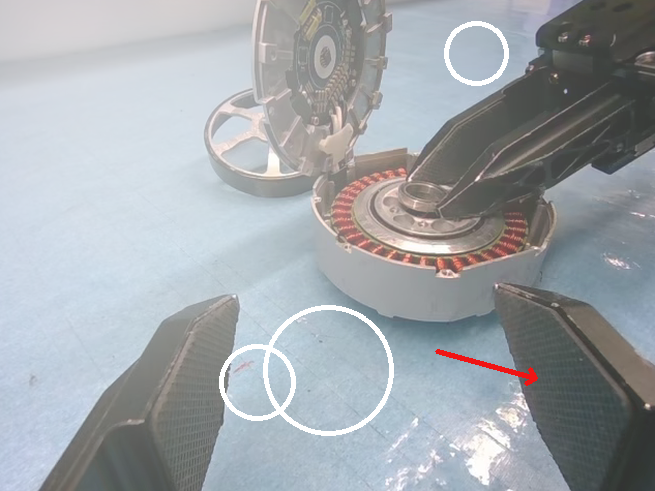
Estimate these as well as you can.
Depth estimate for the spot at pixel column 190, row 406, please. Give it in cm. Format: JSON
{"answer_cm": 7.3}
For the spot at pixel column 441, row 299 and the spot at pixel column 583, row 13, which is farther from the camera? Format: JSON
{"answer": "spot at pixel column 583, row 13"}
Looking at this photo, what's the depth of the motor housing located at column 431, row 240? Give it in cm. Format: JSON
{"answer_cm": 14.7}
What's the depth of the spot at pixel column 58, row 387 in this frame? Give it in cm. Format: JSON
{"answer_cm": 13.2}
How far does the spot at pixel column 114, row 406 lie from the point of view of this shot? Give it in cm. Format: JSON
{"answer_cm": 6.1}
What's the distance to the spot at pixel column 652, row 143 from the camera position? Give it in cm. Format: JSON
{"answer_cm": 15.9}
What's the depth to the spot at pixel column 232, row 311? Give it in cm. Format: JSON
{"answer_cm": 9.6}
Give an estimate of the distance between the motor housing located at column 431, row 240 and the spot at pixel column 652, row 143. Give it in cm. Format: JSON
{"answer_cm": 10.0}
